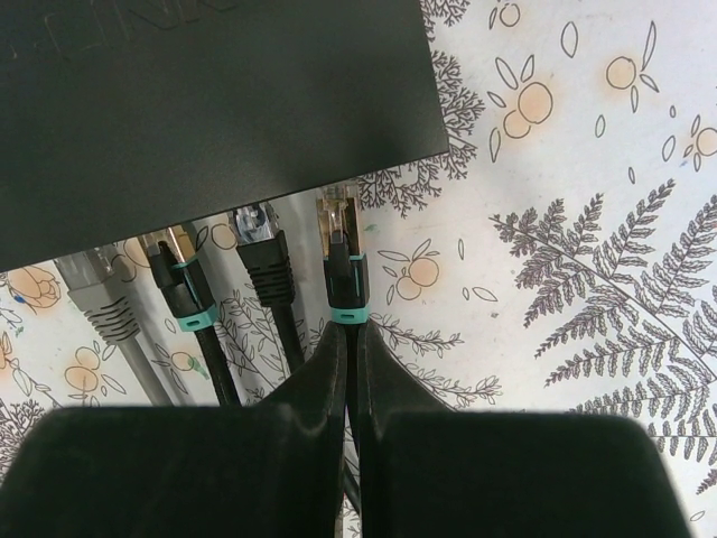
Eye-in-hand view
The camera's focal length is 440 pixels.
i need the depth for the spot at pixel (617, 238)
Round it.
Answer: 14 centimetres
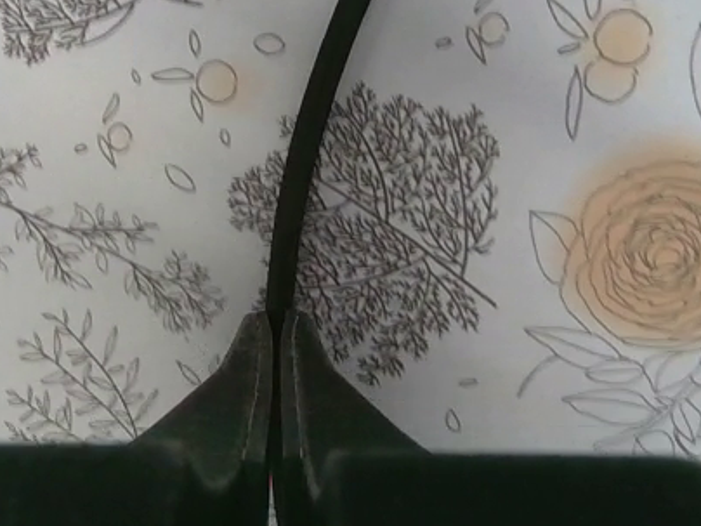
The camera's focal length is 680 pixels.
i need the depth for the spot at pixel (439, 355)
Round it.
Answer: 15 centimetres
